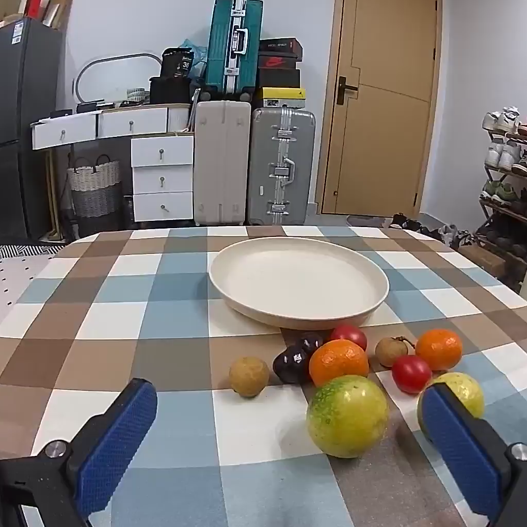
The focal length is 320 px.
1. Find the distance between the small brown fruit seen at 389,349 and the camera. In centimetres, please. Return JSON.
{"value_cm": 31.9}
2. Along the viewing direction, how far away is the green-yellow fruit seen at 347,417 (centimetres)? Return JSON.
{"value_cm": 20.0}
3. how wide the tan round fruit seen at 249,372 is (centimetres)? Return JSON.
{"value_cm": 3.5}
